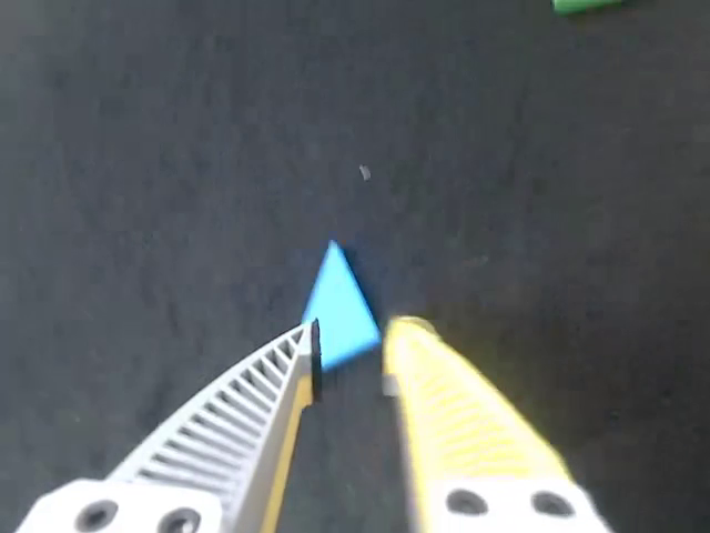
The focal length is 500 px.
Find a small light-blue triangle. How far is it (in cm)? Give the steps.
Pixel: (337, 302)
Edges: (303, 317), (362, 292)
Size in the image = √((362 − 303)² + (317 − 292)²) = 64 px
True size ≈ 2.1 cm
Depth = focal length × true size ÷ size in the image = 500 × 2.1 ÷ 64 = 16.4 cm
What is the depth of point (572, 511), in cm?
7.1
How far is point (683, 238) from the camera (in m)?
0.142
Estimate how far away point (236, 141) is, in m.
0.189
